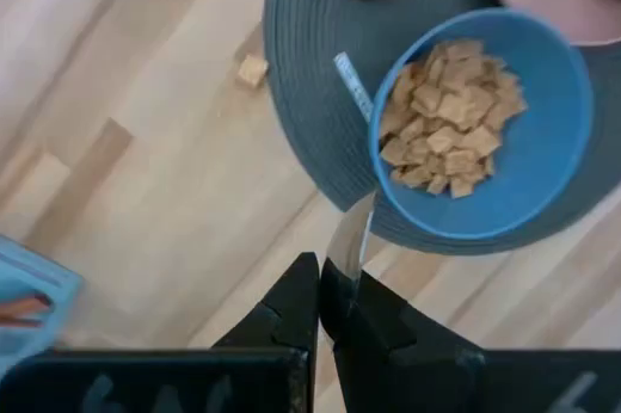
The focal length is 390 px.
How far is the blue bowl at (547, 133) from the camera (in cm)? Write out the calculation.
True span ≈ 14.6 cm
Opposite edges: (405, 53), (556, 195)
Span in pixels = √((556 - 405)² + (195 - 53)²) = 207 px
Depth = focal length · true span / span in pixels = 390 · 14.6 / 207 = 27.5 cm
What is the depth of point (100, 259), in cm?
32.9
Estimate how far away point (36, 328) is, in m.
0.275
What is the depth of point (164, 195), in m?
0.319
